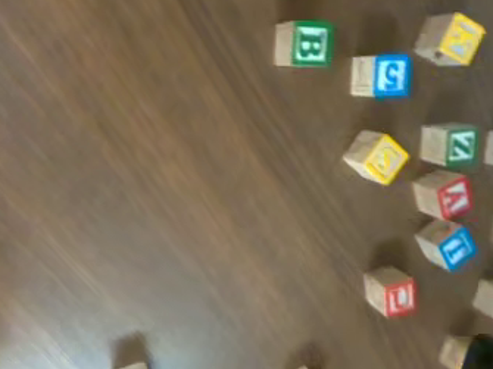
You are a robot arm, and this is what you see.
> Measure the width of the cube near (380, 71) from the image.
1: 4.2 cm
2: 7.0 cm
1
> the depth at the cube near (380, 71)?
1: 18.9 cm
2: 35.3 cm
2
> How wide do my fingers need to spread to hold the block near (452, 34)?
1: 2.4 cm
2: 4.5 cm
2
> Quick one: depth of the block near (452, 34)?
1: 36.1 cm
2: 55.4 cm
1
